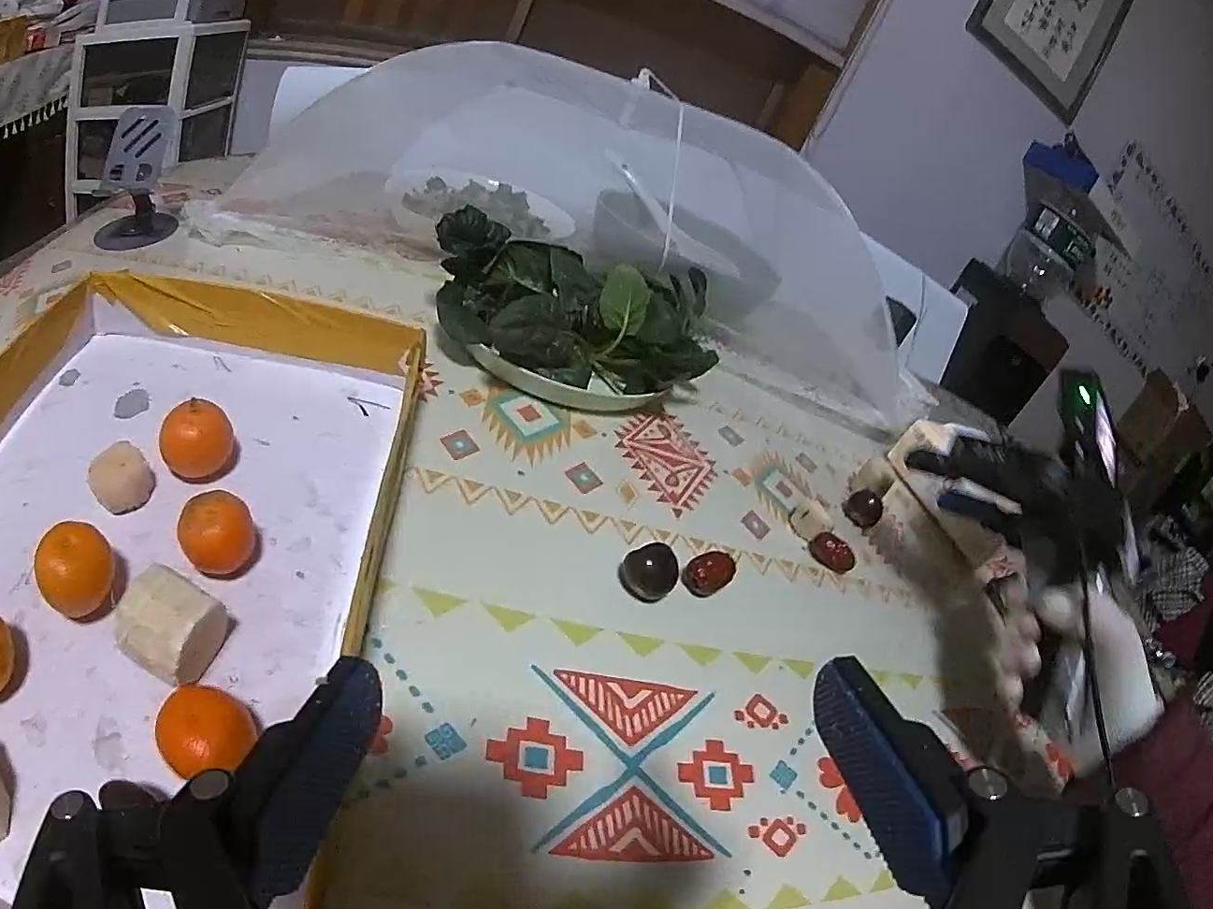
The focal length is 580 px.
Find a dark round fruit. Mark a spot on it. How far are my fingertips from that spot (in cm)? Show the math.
Where the fingertips would meet: at (598, 651), depth ≈ 13.1 cm
Dark round fruit: at (648, 574), depth ≈ 26.4 cm
Ahead = object depth − fingertip depth = 26.4 − 13.1 = 13.3 cm
Right of the fingertips ≈ 2.3 cm
Down from the fingertips ≈ -0.1 cm
Distance = √(ahead² + right² + down²) = √(13.3² + 2.3² + (-0.1)²) = 13.5 cm
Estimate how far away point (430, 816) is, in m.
0.170
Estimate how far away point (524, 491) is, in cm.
29.7
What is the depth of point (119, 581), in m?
0.169
